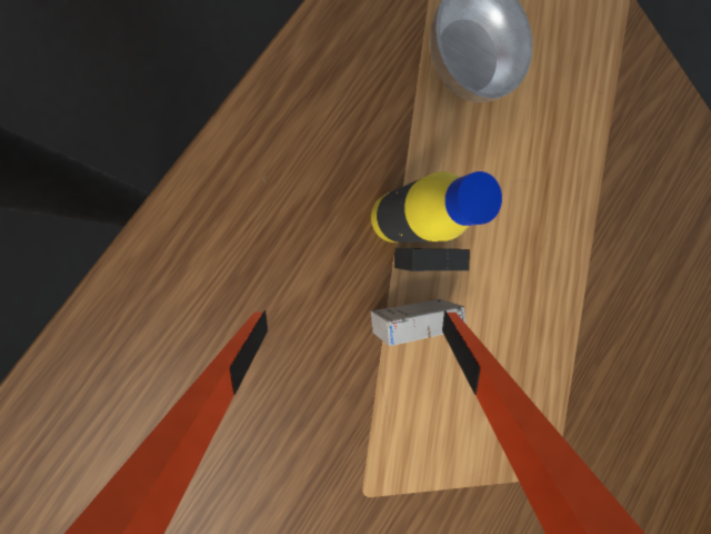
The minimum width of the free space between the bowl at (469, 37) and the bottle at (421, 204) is 10 cm.
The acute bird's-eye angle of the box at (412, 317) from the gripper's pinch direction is 7°.
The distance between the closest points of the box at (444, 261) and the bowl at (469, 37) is 14 cm.
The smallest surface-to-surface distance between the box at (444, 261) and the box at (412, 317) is 3 cm.
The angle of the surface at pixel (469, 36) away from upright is 90°.
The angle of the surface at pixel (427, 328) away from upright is 90°.
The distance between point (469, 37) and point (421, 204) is 22 cm.
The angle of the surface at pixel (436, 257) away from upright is 90°.
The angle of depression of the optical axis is 73°.
